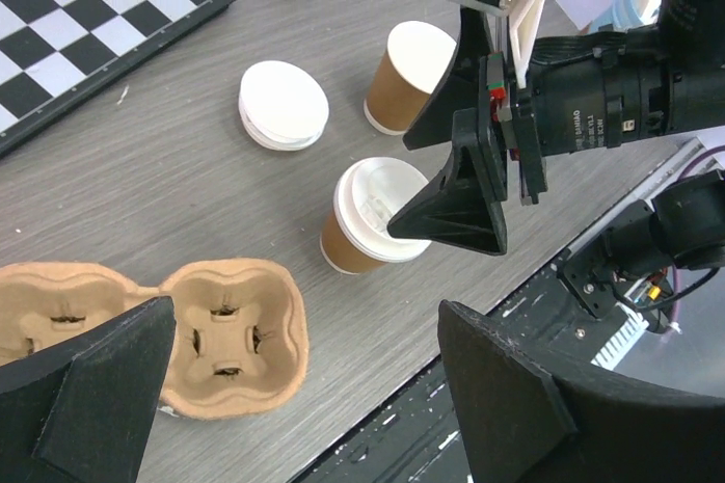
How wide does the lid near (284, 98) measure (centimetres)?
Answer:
9.1 cm
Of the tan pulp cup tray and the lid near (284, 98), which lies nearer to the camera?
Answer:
the tan pulp cup tray
